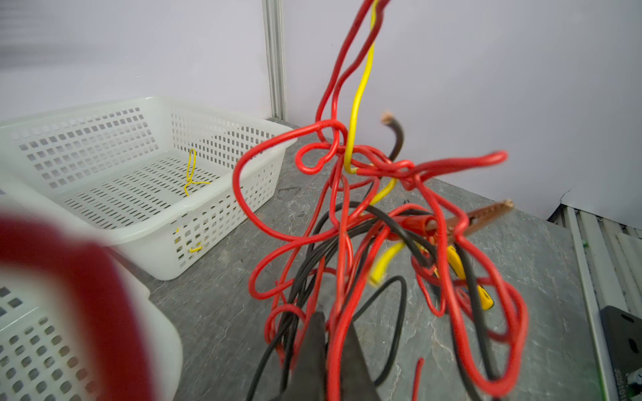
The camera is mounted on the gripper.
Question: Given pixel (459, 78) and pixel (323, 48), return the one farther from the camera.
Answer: pixel (323, 48)

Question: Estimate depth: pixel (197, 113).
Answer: 0.412 m

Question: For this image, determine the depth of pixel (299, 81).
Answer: 0.645 m

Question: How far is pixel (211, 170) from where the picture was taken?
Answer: 0.426 m

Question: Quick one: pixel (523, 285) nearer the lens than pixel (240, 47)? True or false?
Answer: true

